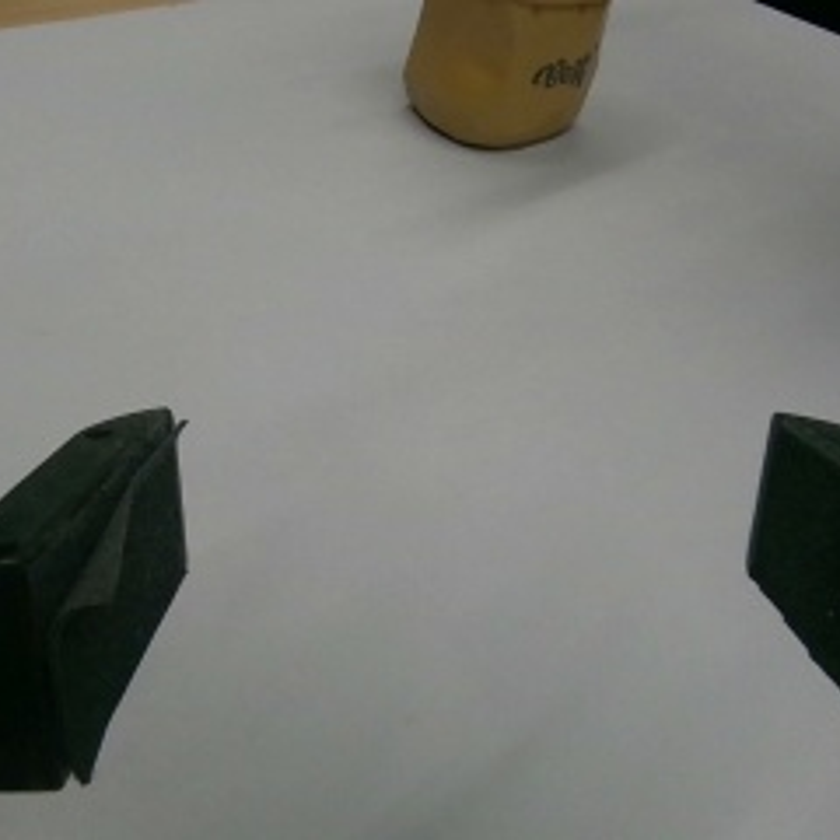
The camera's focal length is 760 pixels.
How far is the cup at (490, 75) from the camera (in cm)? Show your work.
True size ≈ 8.2 cm
Edges: (404, 75), (593, 75)
Size in pixels = 593 - 404 = 189 px
Distance from the camera = focal length · true size / size in pixels = 760 · 8.2 / 189 = 33.0 cm
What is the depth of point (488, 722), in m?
0.158
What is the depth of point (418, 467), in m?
0.203
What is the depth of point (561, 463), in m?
0.210
